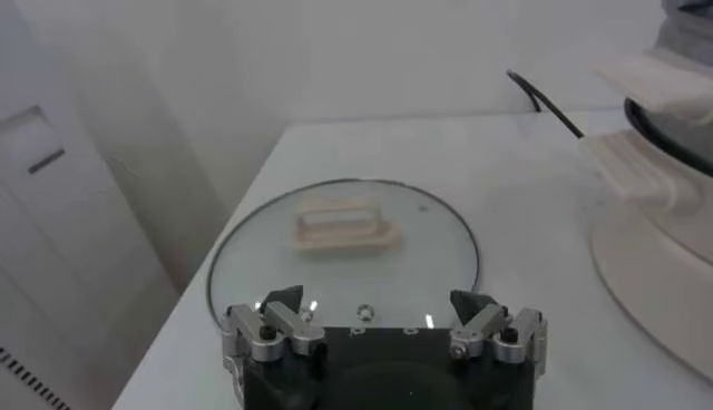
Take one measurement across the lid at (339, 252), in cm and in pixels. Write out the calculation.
Real size ≈ 27.9 cm
Opposite edges: (218, 249), (478, 256)
Size in the image = √((478 − 218)² + (256 − 249)²) = 260 px
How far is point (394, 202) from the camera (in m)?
0.448
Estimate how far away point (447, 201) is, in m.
0.453
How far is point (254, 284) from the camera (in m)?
0.360
